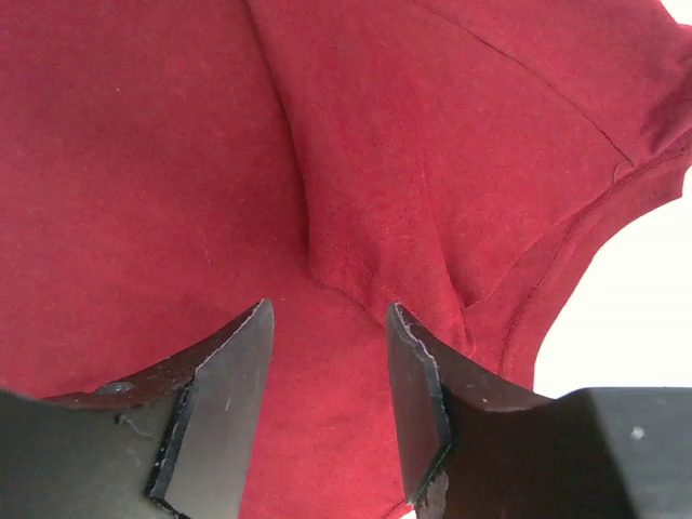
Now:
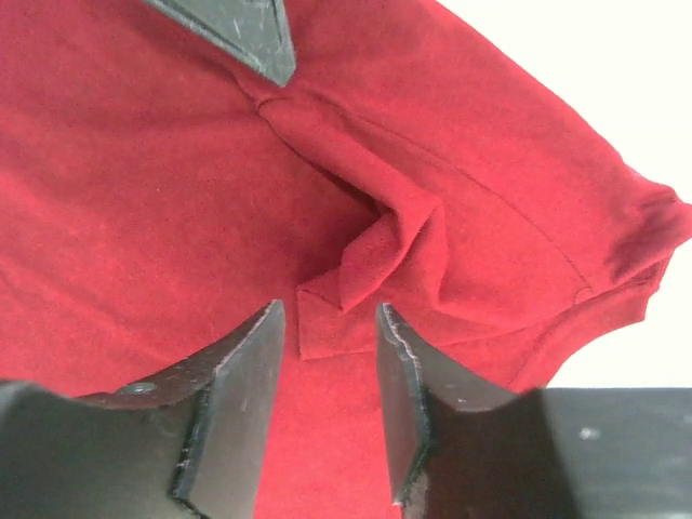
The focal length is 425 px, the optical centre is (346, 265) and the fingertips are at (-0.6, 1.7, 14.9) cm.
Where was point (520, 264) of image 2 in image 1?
[547, 143]
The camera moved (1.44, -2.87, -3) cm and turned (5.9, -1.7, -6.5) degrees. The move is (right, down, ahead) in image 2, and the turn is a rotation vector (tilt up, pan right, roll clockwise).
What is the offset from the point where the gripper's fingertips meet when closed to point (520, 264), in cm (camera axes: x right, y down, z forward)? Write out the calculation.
In image 1: (547, 143)
Lens distortion: small
Corrected for the turn = (547, 143) rotated by (-5.9, 1.7, 6.5) degrees = (568, 211)
Shift in y = 211 - 264 = -53 px
Pixels from centre = 211 - 265 = -54 px
Depth = (focal length × move down - pixels from centre × move ahead) / shift = (425 × (-2.87) - (-54) × (-3)) / (-53) = (-1219.75 - 162) / (-53) = -1381.75 / (-53) = 26.1 cm
Right of the camera = (x - centre x) × depth / focal length = (520 - 346) × 26.1 / 425 = 10.7 cm
Down from the camera = (y - centre y) × depth / focal length = (264 - 265) × 26.1 / 425 = -0.1 cm
Offset = (right, down, depth) - fingertips = (10.7, -0.1, 26.1) - (-0.6, 1.7, 14.9) = (11.3, -1.8, 11.2) cm
If I closed now, would that point be between the fingertips? no
